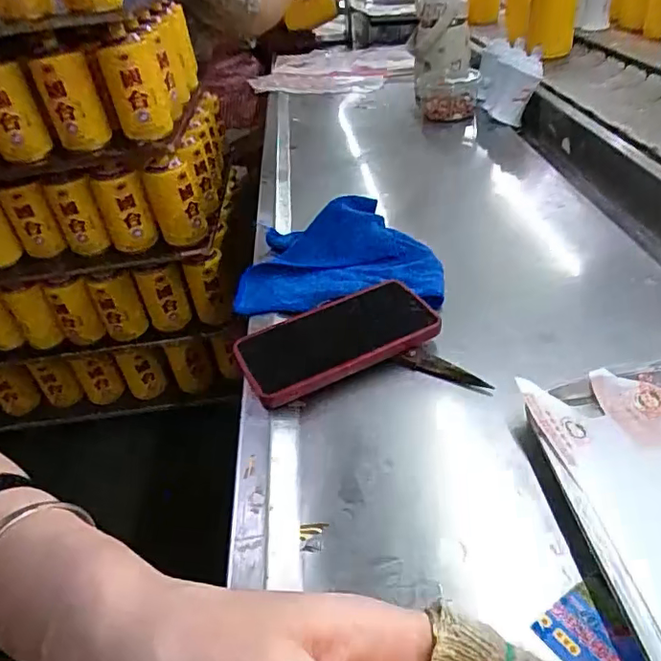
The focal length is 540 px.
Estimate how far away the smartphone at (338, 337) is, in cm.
46.2
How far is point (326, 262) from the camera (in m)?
0.545
